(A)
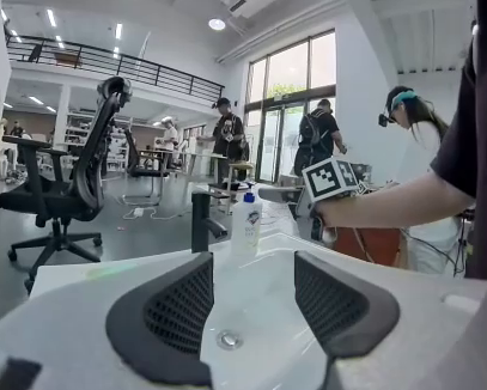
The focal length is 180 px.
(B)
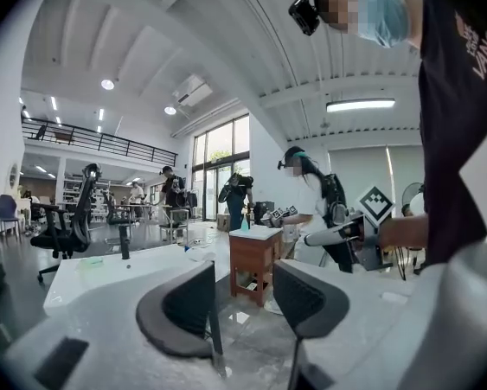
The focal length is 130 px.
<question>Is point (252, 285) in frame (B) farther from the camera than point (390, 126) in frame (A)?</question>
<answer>No.</answer>
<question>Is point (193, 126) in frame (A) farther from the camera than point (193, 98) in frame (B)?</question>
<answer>Yes.</answer>
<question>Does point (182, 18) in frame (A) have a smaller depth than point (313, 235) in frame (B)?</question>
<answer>No.</answer>
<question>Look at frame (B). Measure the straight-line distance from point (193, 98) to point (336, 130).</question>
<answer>Approx. 535 centimetres.</answer>
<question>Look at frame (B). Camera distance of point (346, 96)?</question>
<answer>Approx. 162 centimetres.</answer>
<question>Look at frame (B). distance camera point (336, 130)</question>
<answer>Approx. 279 centimetres.</answer>
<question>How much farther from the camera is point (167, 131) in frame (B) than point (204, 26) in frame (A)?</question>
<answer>130 centimetres.</answer>
